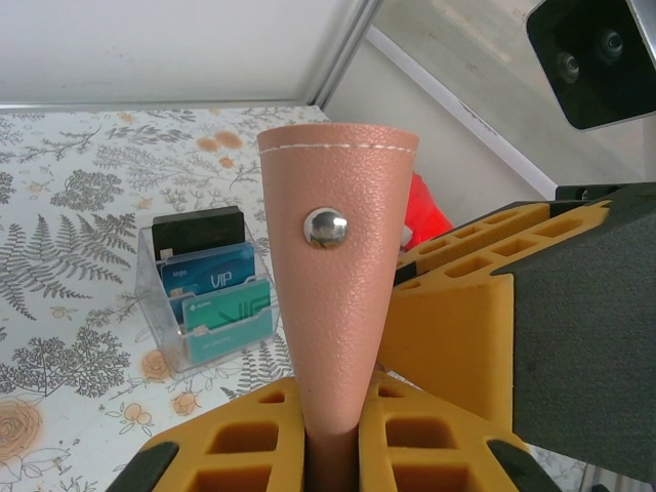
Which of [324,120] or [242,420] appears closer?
[242,420]

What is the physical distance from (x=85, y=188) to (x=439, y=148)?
60.5cm

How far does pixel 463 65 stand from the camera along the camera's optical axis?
713mm

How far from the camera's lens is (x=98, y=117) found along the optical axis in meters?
0.49

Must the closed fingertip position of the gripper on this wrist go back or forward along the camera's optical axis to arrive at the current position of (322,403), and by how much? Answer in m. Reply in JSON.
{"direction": "back", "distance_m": 0.029}

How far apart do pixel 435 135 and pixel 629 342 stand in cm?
74.6

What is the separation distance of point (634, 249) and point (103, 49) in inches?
24.32

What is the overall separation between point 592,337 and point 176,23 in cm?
63.6

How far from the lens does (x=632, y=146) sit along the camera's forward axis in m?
0.59

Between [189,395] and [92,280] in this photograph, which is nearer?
[189,395]

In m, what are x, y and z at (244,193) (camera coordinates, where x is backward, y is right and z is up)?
(-0.530, -0.104, 0.070)

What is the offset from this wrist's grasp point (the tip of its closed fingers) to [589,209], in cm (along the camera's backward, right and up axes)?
(-0.5, 6.4, 4.4)

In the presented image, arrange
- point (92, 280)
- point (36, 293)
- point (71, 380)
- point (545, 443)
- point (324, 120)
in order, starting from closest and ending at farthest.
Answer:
point (545, 443), point (71, 380), point (36, 293), point (92, 280), point (324, 120)

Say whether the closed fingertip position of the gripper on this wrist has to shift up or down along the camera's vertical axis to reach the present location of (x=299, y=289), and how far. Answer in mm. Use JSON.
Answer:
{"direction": "up", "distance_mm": 28}

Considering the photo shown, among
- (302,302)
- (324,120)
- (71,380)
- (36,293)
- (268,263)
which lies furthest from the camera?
(324,120)

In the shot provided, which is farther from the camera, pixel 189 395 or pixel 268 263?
pixel 268 263

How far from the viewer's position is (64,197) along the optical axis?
399mm

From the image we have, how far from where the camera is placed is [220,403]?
341 mm

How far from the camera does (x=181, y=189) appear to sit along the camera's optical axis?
48.1 cm

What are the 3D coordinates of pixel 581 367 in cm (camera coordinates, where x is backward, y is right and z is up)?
(-8.2, 5.3, -2.5)

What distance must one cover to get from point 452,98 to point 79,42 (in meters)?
0.59

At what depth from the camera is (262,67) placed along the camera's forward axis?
72.8cm

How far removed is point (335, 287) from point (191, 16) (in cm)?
63.0

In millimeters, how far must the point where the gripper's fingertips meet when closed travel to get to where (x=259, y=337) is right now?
301

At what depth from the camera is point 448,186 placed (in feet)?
2.56

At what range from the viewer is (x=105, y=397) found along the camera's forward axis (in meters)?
0.30

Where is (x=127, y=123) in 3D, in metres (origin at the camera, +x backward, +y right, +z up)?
(-0.511, -0.250, 0.157)
